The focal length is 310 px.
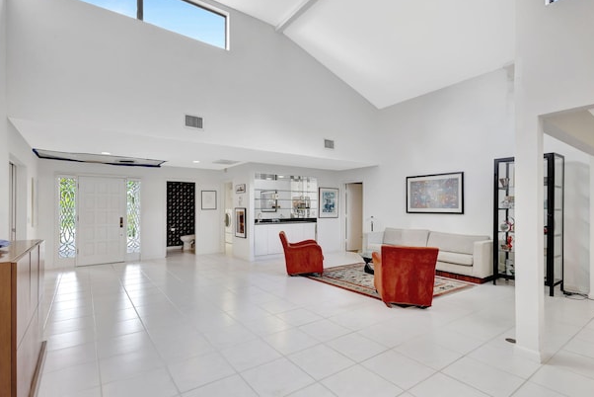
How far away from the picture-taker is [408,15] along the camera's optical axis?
17.1 ft

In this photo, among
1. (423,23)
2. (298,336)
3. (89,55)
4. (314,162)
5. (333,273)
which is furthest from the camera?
(314,162)

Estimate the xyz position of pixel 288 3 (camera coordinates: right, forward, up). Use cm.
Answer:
(-16, 566, 360)

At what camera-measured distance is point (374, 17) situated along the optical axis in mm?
5434

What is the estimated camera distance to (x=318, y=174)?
899 cm

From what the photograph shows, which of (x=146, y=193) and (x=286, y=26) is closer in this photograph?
(x=286, y=26)

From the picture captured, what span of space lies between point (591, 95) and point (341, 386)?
3.02 m

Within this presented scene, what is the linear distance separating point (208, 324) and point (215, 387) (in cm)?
129

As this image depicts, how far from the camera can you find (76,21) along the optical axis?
13.6 feet

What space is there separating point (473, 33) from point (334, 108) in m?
2.96

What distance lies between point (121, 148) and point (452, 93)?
6759mm

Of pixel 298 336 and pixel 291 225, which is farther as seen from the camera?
pixel 291 225

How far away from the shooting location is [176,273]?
20.7 feet

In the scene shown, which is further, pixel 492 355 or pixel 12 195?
pixel 12 195

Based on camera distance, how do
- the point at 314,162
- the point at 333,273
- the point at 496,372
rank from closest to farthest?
1. the point at 496,372
2. the point at 333,273
3. the point at 314,162

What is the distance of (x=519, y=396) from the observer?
7.46ft

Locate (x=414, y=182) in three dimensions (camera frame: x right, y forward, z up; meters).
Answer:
(2.80, 7.39, 0.39)

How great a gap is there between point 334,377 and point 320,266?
11.8 ft

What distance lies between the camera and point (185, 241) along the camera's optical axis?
962cm

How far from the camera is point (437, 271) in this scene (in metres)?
6.30

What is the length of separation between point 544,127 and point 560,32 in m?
0.82

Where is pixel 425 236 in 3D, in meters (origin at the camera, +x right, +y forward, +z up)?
(2.85, 6.90, -0.84)

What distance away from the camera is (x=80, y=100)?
4.09 meters
